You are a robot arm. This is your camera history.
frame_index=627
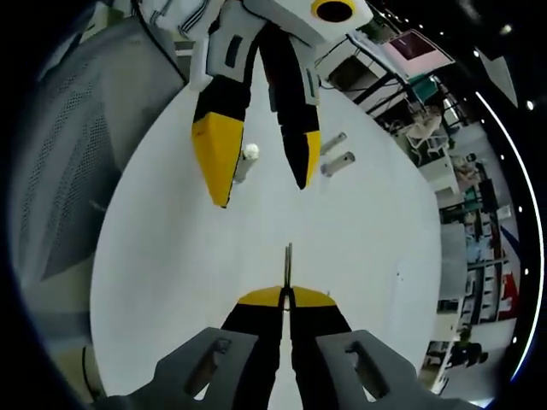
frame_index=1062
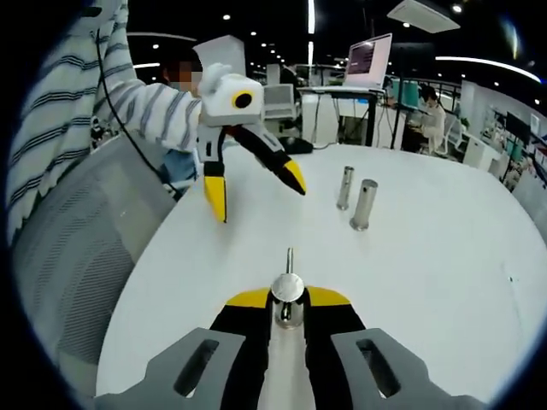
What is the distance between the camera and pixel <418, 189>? Close to 28.7 cm.
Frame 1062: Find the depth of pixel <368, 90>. The depth is 44.2 cm.
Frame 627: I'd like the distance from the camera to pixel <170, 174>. 19.2 cm, roughly.
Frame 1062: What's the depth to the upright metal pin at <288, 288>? Maybe 10.1 cm.
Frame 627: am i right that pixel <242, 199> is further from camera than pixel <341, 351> yes
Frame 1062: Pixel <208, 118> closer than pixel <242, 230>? yes
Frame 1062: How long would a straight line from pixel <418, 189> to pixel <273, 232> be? They're about 29.7 cm apart.
